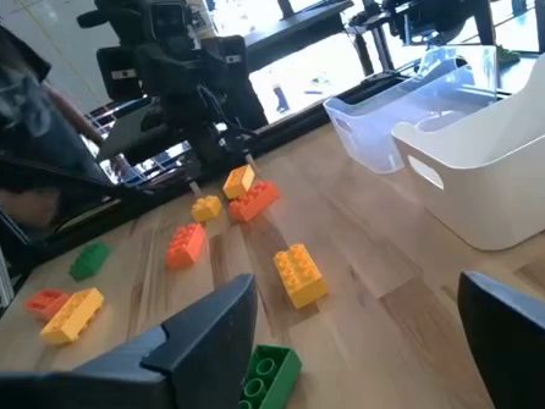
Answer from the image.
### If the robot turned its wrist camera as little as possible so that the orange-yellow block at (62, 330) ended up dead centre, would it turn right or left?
left

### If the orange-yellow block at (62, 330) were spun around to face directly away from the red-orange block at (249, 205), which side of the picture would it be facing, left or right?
left

